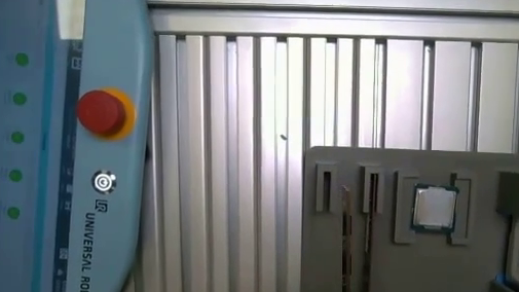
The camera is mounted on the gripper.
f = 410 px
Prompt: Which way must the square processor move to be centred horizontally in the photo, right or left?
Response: Left.

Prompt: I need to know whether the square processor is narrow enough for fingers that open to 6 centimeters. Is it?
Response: Yep.

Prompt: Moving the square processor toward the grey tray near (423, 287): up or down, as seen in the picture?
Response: Down.

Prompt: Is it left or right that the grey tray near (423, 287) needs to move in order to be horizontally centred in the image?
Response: Left.

